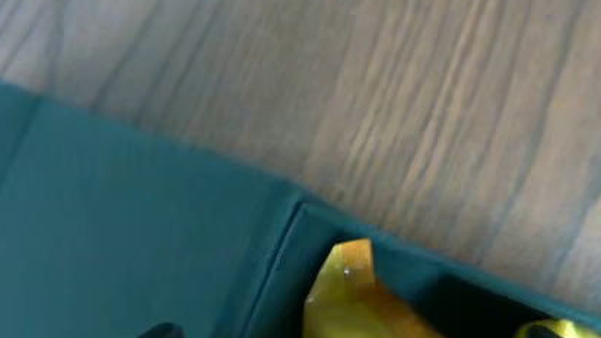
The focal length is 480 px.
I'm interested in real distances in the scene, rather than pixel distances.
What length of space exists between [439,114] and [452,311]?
7.5cm

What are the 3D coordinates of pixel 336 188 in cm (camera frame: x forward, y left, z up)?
(18.7, -1.5, -0.8)

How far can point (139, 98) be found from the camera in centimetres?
22.3

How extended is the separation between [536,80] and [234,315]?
141mm

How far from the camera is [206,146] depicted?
20.8cm

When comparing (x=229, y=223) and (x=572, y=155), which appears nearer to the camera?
(x=229, y=223)

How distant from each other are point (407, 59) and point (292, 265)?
0.373 feet

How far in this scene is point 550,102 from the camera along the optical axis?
0.170 metres

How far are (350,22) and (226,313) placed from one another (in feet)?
0.458

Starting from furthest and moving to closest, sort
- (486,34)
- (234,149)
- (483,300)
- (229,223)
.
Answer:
(234,149) → (486,34) → (483,300) → (229,223)

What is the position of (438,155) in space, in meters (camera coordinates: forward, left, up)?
(0.178, -0.053, 0.005)

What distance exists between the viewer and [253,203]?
0.111m

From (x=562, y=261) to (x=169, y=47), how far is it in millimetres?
188

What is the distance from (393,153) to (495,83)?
0.048 m

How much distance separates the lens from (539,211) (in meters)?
0.163

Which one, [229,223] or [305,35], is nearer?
[229,223]

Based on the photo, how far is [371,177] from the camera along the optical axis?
18.4 cm

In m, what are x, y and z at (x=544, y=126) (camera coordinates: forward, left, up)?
(0.169, -0.091, 0.016)

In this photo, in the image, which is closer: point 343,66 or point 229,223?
point 229,223

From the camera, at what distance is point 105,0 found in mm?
242

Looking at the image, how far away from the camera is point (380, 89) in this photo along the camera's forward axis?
191mm

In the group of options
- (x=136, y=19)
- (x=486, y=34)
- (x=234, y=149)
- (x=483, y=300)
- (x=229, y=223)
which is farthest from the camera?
(x=136, y=19)

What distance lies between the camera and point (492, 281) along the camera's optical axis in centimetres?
15.2
